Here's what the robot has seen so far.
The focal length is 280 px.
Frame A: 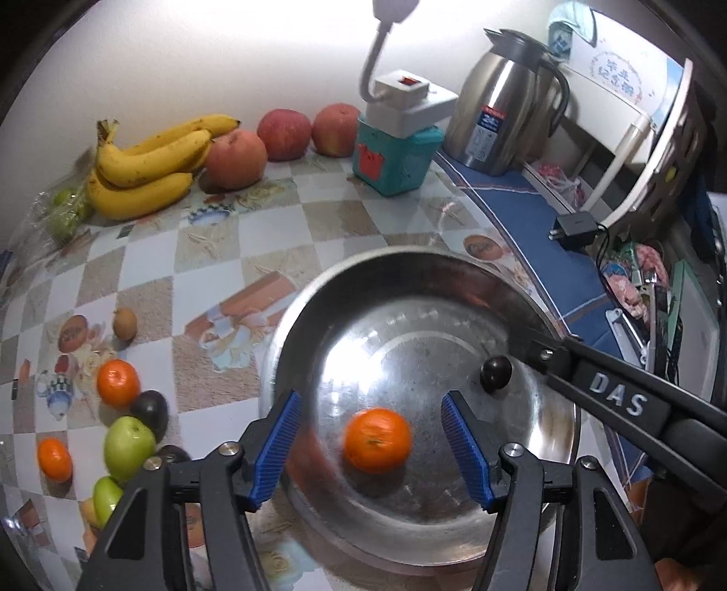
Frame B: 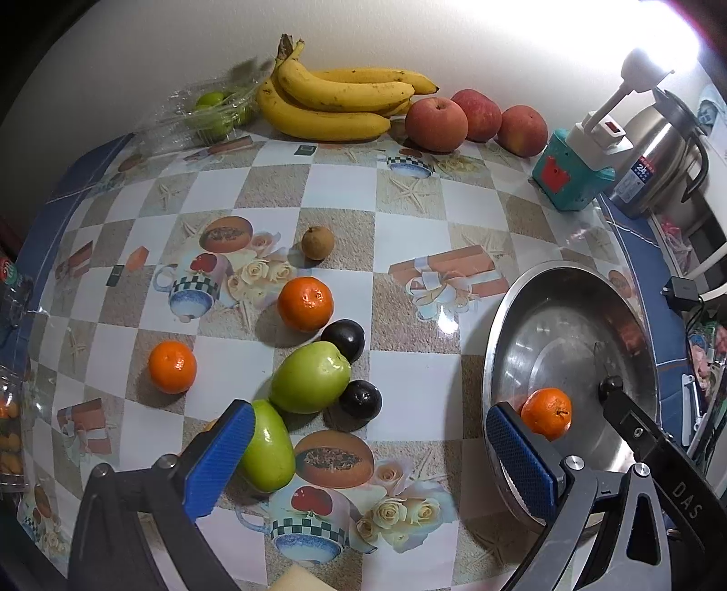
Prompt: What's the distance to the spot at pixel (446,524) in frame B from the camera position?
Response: 15.0 cm.

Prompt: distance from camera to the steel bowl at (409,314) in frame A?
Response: 22.4 cm.

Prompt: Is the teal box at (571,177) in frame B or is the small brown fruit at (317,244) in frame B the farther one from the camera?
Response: The teal box.

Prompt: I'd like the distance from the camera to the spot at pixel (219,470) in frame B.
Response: 7.4 cm.

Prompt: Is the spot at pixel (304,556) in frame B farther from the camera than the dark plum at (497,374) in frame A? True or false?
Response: False.

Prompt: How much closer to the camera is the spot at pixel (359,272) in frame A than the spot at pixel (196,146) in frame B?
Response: 6.4 cm.

